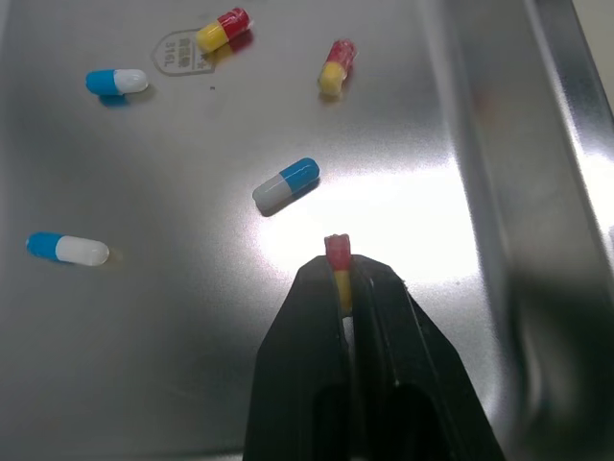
The longest measurement of the blue-white capsule at column 285, row 184 is around 2.1 cm.
The blue-white capsule at column 285, row 184 is at a depth of 10.9 cm.
From the lens, the red-yellow capsule at column 338, row 254 is about 10.1 cm away.
The estimated distance from the blue-white capsule at column 285, row 184 to the red-yellow capsule at column 338, row 254 is 2.6 cm.
